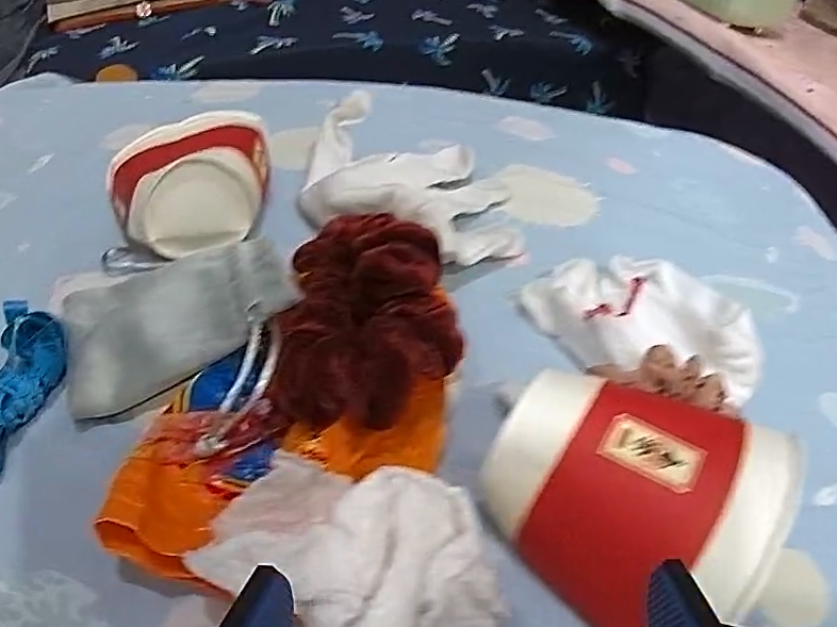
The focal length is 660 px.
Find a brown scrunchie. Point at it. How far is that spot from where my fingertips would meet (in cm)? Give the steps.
Where the fingertips would meet: at (464, 568), depth ≈ 13.1 cm
Brown scrunchie: at (371, 324), depth ≈ 20.6 cm
Ahead = object depth - fingertip depth = 20.6 - 13.1 = 7.5 cm
Right of the fingertips ≈ -3.0 cm
Down from the fingertips ≈ -5.8 cm
Distance = sqrt(ahead^2 + right^2 + down^2) = sqrt(7.5^2 + (-3.0)^2 + (-5.8)^2) = 9.9 cm
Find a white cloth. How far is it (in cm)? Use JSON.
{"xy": [383, 559], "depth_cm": 16.4}
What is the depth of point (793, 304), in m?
0.33
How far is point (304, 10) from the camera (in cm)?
61.2
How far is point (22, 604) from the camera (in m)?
0.16
